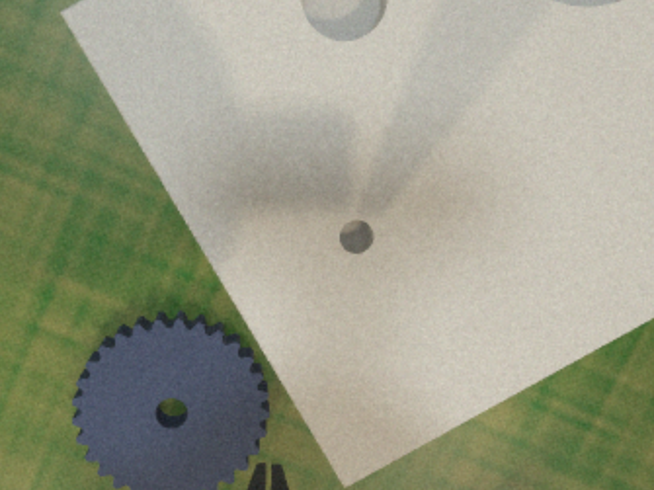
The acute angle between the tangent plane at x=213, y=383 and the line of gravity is 90 deg.
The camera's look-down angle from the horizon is 75 deg.
